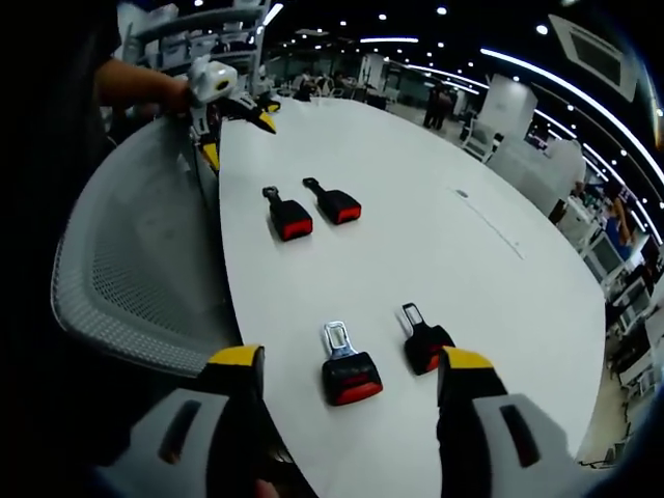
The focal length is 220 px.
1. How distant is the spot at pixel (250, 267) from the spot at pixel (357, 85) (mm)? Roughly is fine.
Best guess: 5983 mm.
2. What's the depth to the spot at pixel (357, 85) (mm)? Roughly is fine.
Somewhere near 4378 mm.
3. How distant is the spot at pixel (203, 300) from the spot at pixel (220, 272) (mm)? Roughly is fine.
Looks like 67 mm.
